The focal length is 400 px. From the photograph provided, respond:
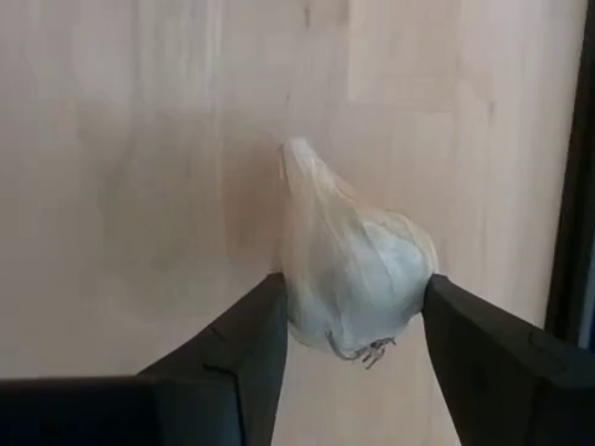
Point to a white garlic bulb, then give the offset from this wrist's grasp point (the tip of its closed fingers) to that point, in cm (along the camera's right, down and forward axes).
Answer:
(356, 268), offset (-0.1, -0.7, -0.5)

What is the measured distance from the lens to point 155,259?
0.15 meters

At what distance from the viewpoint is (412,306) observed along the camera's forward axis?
0.10m

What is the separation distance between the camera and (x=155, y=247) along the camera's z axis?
0.490 feet

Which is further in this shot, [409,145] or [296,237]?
[409,145]

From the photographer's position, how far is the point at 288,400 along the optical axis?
173mm

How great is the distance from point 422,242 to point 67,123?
0.12m

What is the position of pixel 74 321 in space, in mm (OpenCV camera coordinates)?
(-80, 36, 148)

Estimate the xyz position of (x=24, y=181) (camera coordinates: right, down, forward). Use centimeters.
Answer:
(-9.0, -1.4, 13.6)

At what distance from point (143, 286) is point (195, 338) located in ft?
0.30

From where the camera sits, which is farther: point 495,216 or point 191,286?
point 495,216

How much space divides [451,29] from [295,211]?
0.345 feet

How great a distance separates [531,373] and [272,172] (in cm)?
11.3

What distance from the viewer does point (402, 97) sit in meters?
0.16

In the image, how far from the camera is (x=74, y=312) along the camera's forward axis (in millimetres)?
148

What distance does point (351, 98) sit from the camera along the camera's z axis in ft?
0.51

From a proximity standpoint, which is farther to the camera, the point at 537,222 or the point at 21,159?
the point at 537,222

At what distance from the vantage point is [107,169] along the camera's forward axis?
0.14 m
